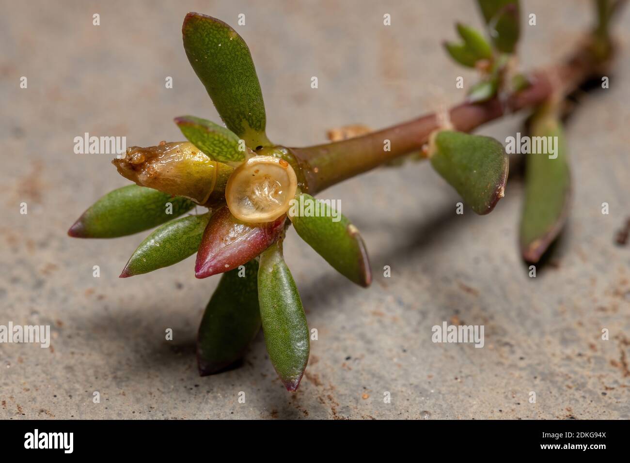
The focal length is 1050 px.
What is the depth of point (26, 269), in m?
0.084
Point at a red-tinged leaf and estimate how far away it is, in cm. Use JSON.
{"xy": [233, 242], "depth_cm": 6.9}
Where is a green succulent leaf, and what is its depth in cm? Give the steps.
Location: (545, 189)
Edge pixels: (537, 261), (552, 115)
Size in the image = √((552 - 537)² + (261 - 115)²) = 147 px
Real size ≈ 1.2 cm
Depth = focal length × real size / size in the image = 1050 × 1.2 / 147 = 8.6 cm
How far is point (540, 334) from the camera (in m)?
0.080
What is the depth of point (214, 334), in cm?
7.4
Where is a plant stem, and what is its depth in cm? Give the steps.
Location: (462, 117)
Edge pixels: (306, 173), (610, 54)
Size in the image = √((610 - 306)² + (173 - 54)²) = 326 px
Real size ≈ 2.6 cm
Depth = focal length × real size / size in the image = 1050 × 2.6 / 326 = 8.4 cm
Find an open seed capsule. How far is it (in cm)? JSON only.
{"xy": [260, 189], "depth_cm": 7.0}
